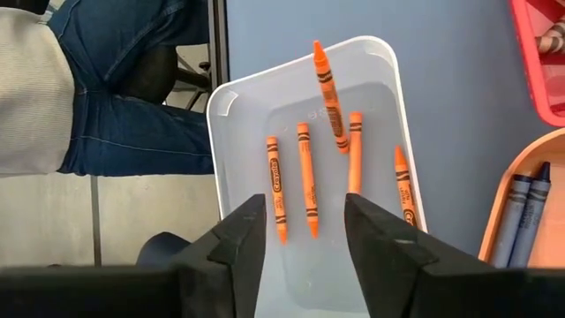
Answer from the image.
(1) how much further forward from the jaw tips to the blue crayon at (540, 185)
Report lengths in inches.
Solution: Approximately 2.1 inches.
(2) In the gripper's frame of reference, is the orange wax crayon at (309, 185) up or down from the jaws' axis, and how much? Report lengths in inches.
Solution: You'd move 1.8 inches down.
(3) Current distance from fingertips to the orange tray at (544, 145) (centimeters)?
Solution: Approximately 11.6 centimeters.
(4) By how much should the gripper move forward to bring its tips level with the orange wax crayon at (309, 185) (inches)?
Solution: About 4.4 inches, forward only.
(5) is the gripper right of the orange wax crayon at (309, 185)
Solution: no
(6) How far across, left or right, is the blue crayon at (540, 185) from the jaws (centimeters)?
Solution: Around 13.9 centimeters right.
